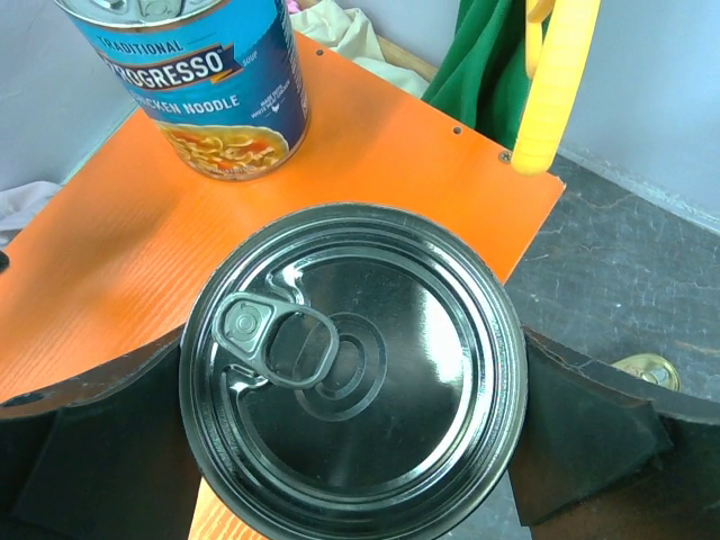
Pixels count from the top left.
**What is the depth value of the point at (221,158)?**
Approximately 22.5 centimeters

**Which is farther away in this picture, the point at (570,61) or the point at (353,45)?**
The point at (353,45)

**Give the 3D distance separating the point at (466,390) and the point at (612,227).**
Approximately 59.9 centimeters

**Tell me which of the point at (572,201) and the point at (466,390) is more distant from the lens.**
The point at (572,201)

